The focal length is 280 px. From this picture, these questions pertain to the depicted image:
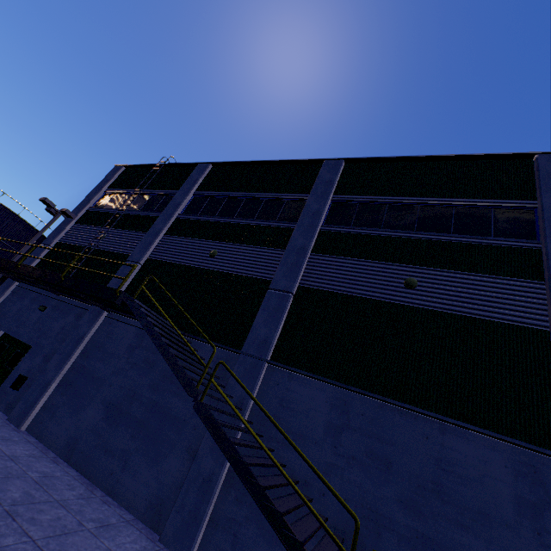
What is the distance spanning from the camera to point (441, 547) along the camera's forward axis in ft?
18.3

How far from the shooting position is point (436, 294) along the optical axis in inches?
333

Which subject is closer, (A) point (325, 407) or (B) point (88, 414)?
(A) point (325, 407)

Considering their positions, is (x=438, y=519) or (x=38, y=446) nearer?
(x=438, y=519)

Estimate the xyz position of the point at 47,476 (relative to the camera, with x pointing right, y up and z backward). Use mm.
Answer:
(-6280, -5544, -7598)

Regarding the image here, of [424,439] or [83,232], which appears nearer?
[424,439]

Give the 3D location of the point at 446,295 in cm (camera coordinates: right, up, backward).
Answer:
(518, -61, -835)

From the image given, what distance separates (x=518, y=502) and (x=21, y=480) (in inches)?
448

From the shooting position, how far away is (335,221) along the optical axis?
37.7 feet

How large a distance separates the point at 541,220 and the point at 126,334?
49.8ft

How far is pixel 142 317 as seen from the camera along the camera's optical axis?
25.2 ft

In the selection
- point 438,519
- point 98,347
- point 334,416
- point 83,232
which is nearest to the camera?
point 438,519

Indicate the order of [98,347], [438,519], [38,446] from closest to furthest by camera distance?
[438,519] < [38,446] < [98,347]

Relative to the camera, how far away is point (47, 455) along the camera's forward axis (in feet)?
29.1

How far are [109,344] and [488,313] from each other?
13.2m

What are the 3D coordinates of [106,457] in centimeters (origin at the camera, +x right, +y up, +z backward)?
(-528, -568, -859)

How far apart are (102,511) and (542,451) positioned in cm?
1036

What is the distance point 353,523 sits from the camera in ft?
20.2

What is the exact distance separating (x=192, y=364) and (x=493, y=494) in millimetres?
7549

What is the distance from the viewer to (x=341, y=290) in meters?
9.48

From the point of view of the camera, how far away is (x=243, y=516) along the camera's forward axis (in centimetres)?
679

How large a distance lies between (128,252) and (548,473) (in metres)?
16.6

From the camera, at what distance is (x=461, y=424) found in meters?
6.36
